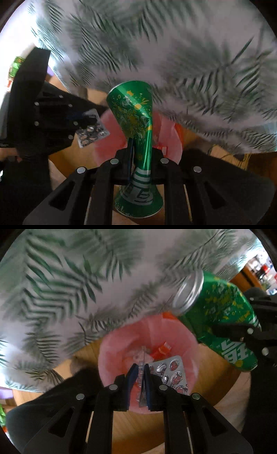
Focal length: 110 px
Give me the range from the camera to pixel (x=217, y=104). Answer in mm. Roughly is fine.

127 mm

Along the viewing direction, how far away is the green soda can at pixel (x=136, y=121)? Answer in mm. Roughly is fine.

92 mm

Range to the pink bin at pixel (x=110, y=138)? Answer in mm. Roughly is fine.

421 mm

Let me know the depth of pixel (x=156, y=39). Answer in mm. Roughly is fine.

94 mm

Can you tell how far pixel (x=76, y=83) is from the camera? Answer in mm. Roughly is fine.

376 mm

How far off is pixel (x=120, y=57) from whoever took this picture? Answer in mm. Roughly is fine.

157 mm

